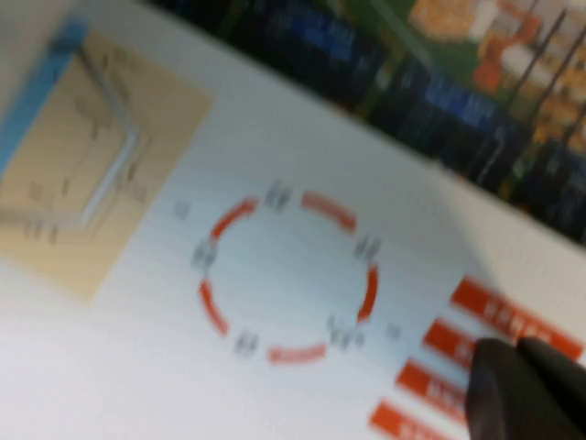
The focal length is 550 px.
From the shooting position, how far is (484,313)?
0.415 ft

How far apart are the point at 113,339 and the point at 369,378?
0.060 m

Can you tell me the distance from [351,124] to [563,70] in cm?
4.8

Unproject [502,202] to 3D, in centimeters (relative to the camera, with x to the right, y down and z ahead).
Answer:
(4.8, -0.7, 12.6)

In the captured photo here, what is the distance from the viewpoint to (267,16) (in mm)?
126

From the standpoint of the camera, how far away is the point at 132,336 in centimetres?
13.0

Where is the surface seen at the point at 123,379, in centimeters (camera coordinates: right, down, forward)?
(-3.9, 3.4, 13.1)

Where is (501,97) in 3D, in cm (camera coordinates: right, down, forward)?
(4.7, -3.0, 12.5)

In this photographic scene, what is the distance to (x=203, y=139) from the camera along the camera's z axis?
12.7 cm

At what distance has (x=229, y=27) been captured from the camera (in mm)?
127

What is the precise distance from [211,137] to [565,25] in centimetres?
8.3

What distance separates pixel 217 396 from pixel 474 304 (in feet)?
0.206

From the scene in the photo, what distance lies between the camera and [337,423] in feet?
0.423

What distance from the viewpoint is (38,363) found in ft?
0.433

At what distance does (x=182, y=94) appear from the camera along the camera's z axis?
127mm

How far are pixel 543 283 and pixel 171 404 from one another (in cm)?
9.0

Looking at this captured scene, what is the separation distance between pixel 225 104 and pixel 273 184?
0.021 m

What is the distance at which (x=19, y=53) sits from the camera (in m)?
0.128
